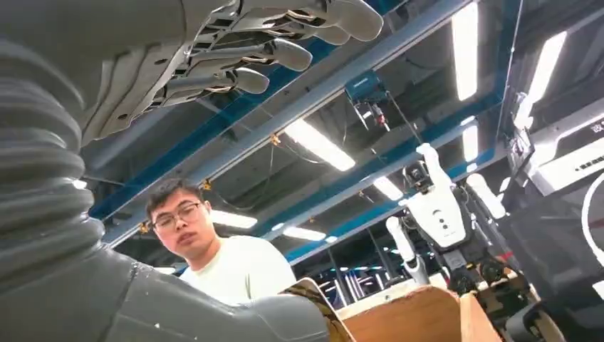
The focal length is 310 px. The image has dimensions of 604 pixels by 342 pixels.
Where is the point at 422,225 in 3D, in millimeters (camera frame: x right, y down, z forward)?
(708, 312, 1823)

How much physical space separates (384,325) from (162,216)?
0.914 meters

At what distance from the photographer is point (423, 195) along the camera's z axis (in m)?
1.896

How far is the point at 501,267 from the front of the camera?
4.968 feet

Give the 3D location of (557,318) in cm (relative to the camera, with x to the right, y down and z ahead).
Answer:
(79.5, 45.7, 95.6)

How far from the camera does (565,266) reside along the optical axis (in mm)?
980

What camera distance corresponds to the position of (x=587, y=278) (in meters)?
0.945

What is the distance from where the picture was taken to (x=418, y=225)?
185.1 cm

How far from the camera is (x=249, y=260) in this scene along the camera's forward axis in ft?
2.914

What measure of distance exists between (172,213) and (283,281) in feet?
1.260

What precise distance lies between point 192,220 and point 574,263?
120.5 cm

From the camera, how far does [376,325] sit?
0.113 m

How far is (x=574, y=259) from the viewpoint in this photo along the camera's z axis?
97.4 centimetres

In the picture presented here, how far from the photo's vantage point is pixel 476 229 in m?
1.659

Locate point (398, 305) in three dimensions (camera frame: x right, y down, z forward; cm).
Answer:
(3.5, 4.9, 11.4)
